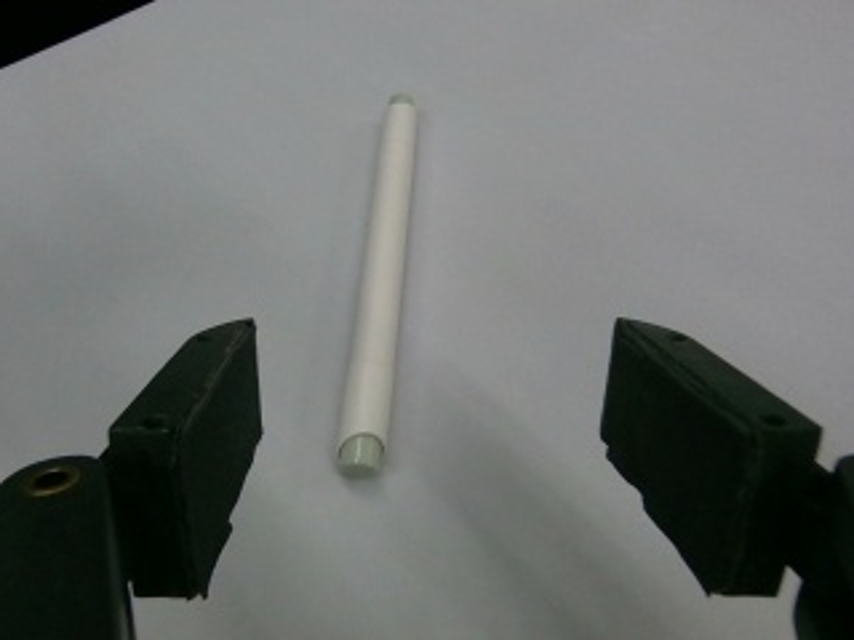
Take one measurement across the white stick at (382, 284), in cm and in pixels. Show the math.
Actual size ≈ 1.3 cm
Opposite edges: (360, 281), (402, 287)
Size in pixels = √((402 - 360)² + (287 - 281)²) = 42 px
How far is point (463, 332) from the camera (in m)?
0.165
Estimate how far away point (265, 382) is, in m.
0.162
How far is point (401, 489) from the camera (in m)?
0.141
